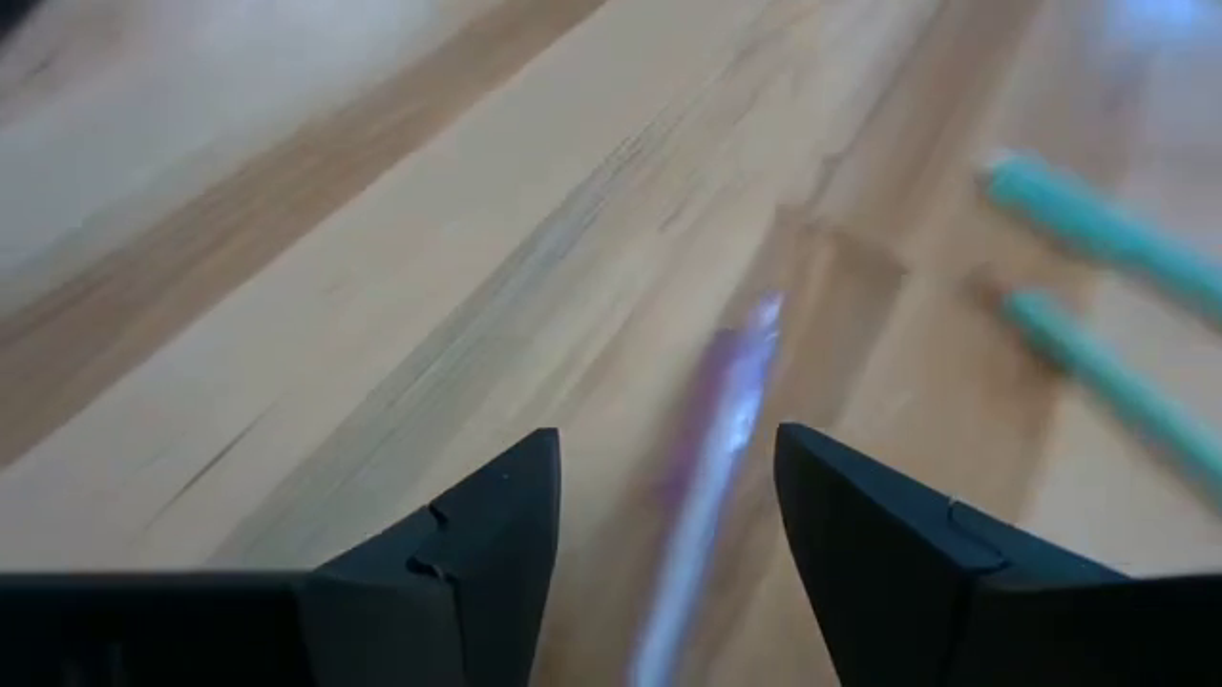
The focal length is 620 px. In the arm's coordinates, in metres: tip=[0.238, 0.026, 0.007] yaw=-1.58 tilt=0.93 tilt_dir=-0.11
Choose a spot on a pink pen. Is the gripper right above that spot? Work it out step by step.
Pink pen: at (711, 441)
Where the gripper would land: (651, 496)
Gap right in the image ≈ 0.014 m
Gap up in the image ≈ 0.012 m
Image right, in the arm's axes = (cos(yaw), sin(yaw)) = (cos(-1.58), sin(-1.58)) = (-0.009, -1.000)
Image up, in the arm's axes = (-sin(yaw), cos(yaw)) = (1.000, -0.009)
Move = gap right · image right + gap up · image up = 0.014 · (-0.009, -1.000) + 0.012 · (1.000, -0.009) = (0.012, -0.014) m
New position = tip + move = (0.238, 0.026) + (0.012, -0.014) = (0.250, 0.012) m
Length of the move = √(0.012² + (-0.014)²) = 0.018 m
Lined up (within 0.02 m)? 0.018 < 0.02, so yes
